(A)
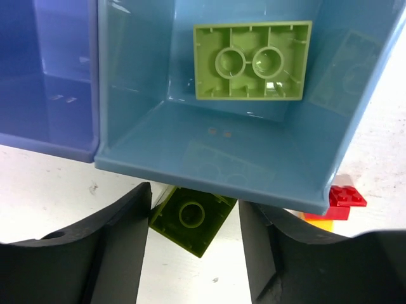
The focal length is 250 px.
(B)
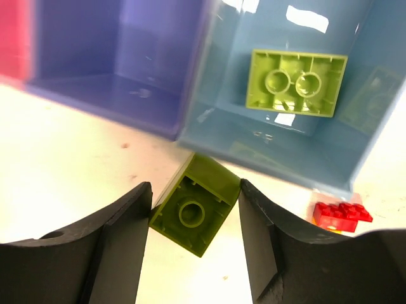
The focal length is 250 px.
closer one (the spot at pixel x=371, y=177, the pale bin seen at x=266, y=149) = the pale bin seen at x=266, y=149
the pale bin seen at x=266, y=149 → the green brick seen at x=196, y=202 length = 4.3cm
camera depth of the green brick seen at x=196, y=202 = 12.6cm
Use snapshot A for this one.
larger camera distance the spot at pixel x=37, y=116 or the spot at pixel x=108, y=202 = the spot at pixel x=108, y=202
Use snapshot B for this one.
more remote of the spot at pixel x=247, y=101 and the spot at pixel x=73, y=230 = the spot at pixel x=247, y=101
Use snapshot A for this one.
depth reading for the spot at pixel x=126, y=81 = 8.5cm
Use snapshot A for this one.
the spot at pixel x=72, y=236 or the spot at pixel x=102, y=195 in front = the spot at pixel x=72, y=236
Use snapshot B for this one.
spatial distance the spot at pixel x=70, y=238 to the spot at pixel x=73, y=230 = 1.2cm
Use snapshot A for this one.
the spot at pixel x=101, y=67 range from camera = 7.0cm
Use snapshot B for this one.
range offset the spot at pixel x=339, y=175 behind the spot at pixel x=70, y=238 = 3.9cm
